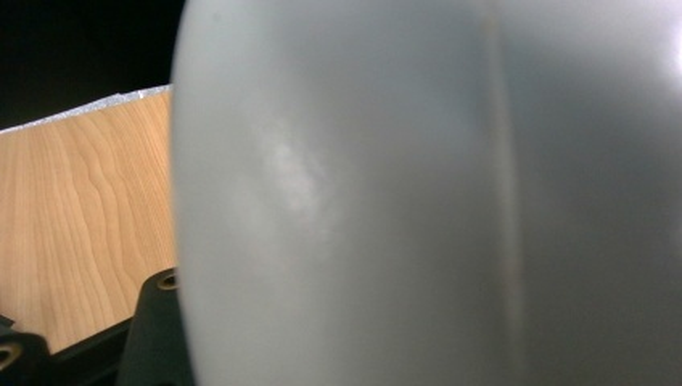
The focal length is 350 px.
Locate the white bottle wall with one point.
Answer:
(419, 193)

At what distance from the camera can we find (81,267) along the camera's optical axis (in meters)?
0.319

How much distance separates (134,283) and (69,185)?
0.510 feet

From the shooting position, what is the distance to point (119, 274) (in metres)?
0.317

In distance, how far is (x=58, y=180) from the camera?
1.247 feet

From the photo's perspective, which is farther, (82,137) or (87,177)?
(82,137)

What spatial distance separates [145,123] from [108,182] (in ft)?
0.329

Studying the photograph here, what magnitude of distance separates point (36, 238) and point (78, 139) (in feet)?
0.467

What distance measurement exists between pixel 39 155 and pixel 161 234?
0.200 metres

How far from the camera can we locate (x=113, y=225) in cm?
34.8

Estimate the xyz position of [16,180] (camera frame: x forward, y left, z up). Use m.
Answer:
(0.378, 0.352, 0.013)

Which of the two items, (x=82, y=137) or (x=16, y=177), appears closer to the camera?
(x=16, y=177)

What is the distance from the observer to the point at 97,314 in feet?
0.963

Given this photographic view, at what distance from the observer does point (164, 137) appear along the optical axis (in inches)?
16.90

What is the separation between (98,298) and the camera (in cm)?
30.2

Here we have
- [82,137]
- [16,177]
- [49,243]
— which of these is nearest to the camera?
[49,243]

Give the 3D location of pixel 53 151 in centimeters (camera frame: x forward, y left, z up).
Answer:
(40.7, 33.6, 4.8)

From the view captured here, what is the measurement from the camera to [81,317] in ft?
0.955
